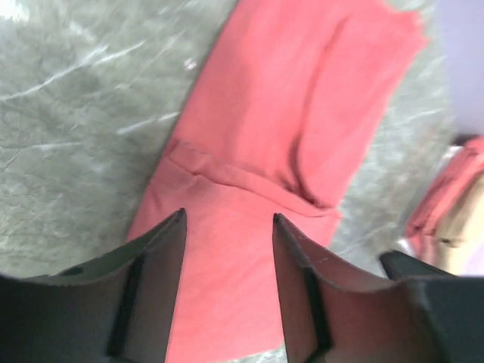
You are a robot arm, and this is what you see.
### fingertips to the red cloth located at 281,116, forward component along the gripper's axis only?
Roughly 130 millimeters ahead of the tips.

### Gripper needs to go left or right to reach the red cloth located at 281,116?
That's right.

